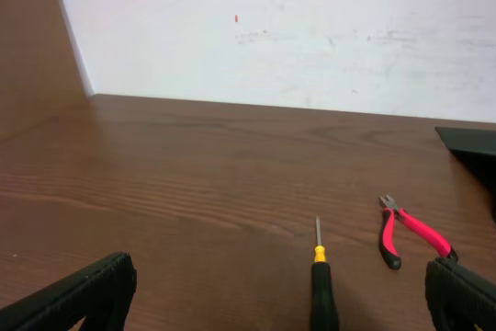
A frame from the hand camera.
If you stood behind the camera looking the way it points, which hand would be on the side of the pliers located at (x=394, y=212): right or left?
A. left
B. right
B
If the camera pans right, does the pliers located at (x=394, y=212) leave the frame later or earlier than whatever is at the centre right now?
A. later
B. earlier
A
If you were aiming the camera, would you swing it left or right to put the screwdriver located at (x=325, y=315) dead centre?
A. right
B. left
A
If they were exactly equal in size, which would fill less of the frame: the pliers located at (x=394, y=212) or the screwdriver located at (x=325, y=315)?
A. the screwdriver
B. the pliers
B
